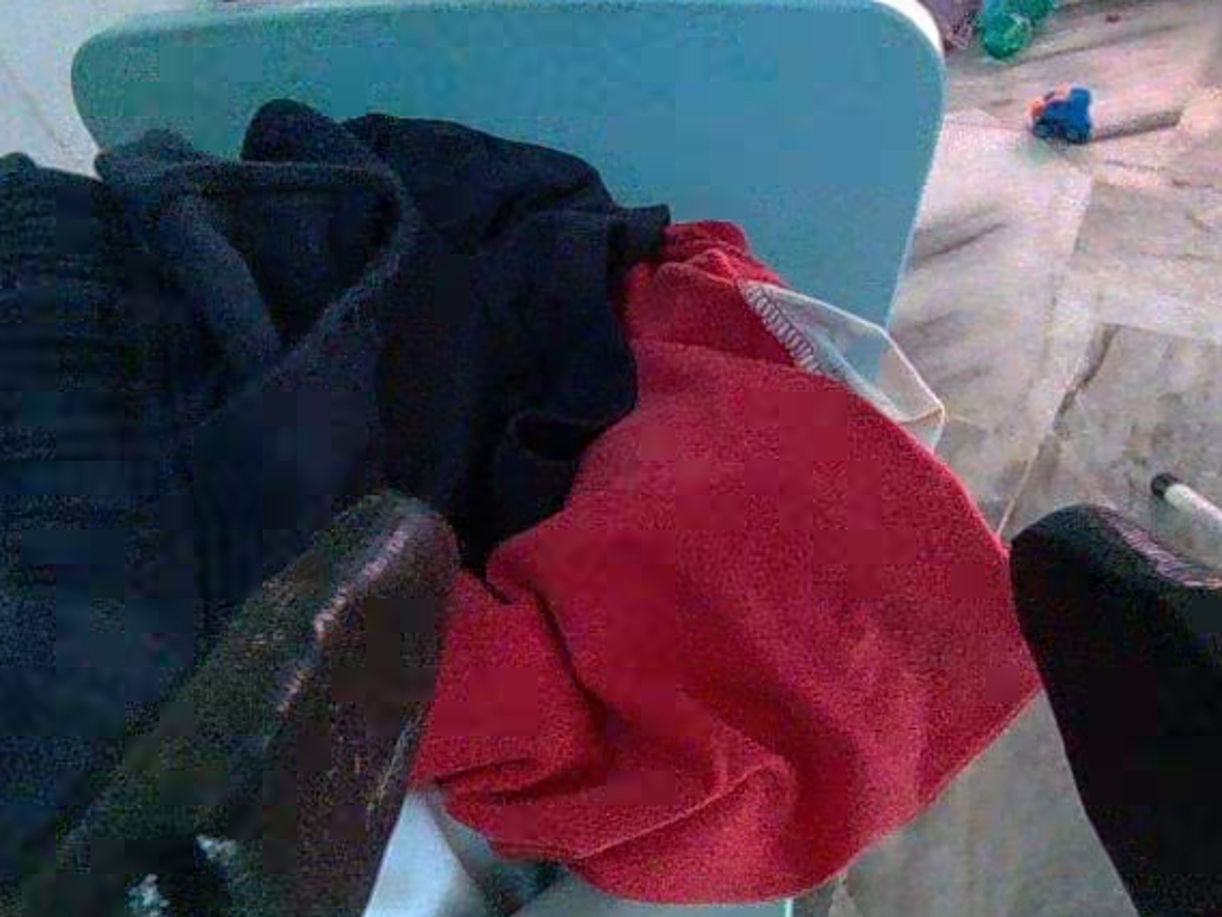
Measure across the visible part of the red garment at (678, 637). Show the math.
Real span ~ 11.4 cm
Edges: (481, 835), (894, 422)
Span in pixels = sqrt((894 - 481)**2 + (835 - 422)**2) = 584 px
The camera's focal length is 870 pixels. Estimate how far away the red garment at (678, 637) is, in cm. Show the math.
Depth = focal length * real span / span in pixels = 870 * 11.4 / 584 = 17.0 cm
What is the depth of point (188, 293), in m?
0.19
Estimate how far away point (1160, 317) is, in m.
1.09
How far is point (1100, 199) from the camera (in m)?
1.26
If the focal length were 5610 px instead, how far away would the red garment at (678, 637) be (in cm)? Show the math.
Depth = focal length * real span / span in pixels = 5610 * 11.4 / 584 = 109.5 cm
